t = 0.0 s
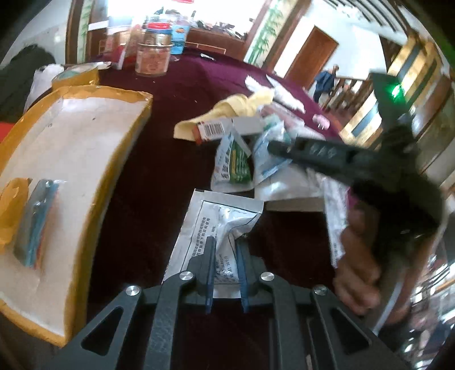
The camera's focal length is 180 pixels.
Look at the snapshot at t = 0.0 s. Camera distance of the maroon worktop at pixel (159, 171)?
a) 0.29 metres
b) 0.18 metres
b

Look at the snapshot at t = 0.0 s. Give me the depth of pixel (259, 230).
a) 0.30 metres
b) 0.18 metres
b

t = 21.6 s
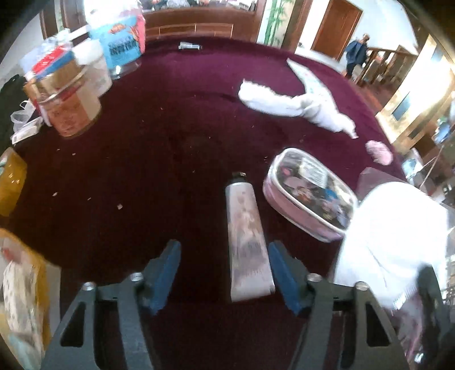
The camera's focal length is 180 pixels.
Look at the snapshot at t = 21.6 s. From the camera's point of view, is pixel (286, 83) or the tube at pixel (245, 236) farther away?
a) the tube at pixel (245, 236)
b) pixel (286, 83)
b

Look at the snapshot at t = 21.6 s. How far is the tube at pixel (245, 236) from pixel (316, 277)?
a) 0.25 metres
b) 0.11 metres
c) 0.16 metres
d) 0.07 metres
d

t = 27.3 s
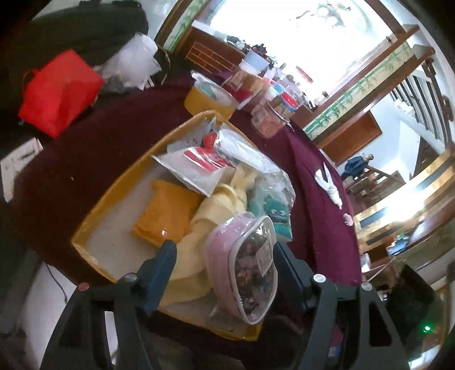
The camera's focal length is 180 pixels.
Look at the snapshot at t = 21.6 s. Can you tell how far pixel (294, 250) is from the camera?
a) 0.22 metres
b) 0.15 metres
b

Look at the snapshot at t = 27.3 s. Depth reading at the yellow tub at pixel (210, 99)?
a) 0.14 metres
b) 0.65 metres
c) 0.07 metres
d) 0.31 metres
d

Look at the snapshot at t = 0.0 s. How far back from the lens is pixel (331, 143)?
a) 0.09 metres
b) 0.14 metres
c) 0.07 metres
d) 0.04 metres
a

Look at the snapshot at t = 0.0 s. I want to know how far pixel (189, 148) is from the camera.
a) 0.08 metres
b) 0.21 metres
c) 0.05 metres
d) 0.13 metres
b

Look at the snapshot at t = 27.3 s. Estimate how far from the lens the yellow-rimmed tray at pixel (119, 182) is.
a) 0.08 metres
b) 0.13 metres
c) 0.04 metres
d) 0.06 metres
b

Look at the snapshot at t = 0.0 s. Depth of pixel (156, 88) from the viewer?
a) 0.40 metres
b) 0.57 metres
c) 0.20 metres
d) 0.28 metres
d

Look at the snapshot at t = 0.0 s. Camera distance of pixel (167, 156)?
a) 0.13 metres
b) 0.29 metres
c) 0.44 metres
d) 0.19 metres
d

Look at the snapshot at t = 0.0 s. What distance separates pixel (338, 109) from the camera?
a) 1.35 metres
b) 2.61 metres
b

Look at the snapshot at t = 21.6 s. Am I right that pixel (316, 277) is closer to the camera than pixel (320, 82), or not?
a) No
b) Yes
b

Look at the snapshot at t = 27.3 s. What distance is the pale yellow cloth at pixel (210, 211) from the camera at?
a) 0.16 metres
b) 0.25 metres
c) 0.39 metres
a

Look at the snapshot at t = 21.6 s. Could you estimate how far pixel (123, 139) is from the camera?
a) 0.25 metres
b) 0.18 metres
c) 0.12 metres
b

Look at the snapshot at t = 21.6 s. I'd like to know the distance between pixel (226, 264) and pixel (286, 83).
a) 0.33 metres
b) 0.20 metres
a

